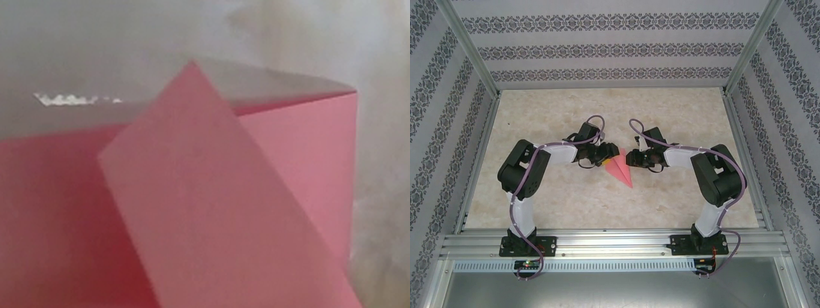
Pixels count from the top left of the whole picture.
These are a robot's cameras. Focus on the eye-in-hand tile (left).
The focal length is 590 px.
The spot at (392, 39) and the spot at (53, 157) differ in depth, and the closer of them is the spot at (53, 157).
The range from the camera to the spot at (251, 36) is 0.103 m.
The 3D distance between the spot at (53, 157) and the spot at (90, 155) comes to 0.006 m.
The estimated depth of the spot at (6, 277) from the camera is 0.080 m.
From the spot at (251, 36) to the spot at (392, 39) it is 0.043 m.
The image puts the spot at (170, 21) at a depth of 0.092 m.
